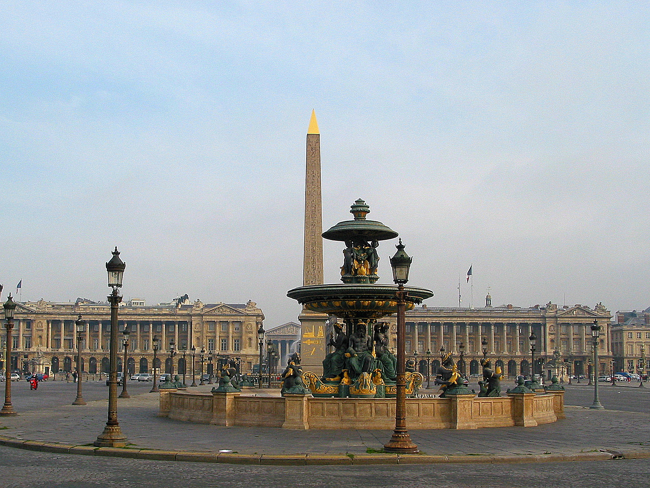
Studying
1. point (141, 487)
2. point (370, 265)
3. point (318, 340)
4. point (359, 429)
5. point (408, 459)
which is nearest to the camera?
point (141, 487)

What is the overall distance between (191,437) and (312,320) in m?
22.8

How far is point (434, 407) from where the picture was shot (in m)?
20.1

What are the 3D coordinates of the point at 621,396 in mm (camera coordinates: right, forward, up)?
(20088, 54265, -10300)

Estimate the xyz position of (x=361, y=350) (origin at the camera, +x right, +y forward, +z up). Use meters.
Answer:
(1.07, 23.57, -3.12)

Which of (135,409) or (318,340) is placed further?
(318,340)

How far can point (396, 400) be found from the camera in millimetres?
18377

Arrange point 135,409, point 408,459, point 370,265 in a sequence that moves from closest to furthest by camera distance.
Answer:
point 408,459 < point 370,265 < point 135,409

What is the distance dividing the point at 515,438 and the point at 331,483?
7.34m

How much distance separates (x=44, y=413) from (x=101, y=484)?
17.8 m

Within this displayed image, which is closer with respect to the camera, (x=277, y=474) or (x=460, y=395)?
(x=277, y=474)

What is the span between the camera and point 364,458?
14.3m

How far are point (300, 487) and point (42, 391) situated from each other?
5020 cm

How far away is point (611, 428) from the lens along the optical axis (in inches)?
867

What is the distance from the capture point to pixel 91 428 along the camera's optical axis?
2107 centimetres

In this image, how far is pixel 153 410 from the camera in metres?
29.9

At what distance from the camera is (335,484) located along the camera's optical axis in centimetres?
1198

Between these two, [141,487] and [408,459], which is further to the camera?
[408,459]

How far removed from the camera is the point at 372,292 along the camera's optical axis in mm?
22802

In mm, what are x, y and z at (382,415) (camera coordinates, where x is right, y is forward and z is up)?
(1435, 19988, -4258)

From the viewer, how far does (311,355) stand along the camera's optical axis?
41.1m

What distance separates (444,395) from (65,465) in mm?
10547

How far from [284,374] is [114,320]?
19.2ft
